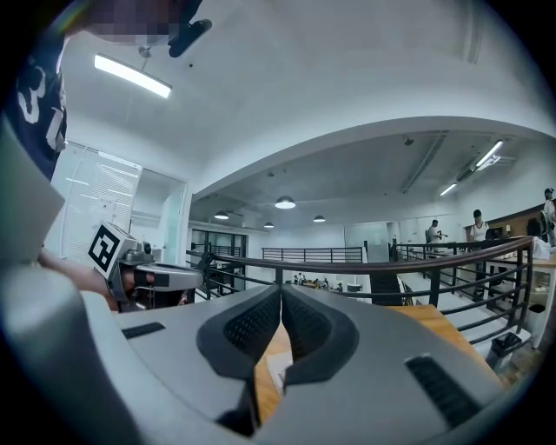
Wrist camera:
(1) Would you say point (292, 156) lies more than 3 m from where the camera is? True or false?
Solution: false
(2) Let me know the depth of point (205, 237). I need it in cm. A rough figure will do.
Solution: 624 cm
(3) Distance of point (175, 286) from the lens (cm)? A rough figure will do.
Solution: 15 cm
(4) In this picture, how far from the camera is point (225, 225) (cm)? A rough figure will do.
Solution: 576 cm
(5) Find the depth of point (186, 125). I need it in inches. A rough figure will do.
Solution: 87 in
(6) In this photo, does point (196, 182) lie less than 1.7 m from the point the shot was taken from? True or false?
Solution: false
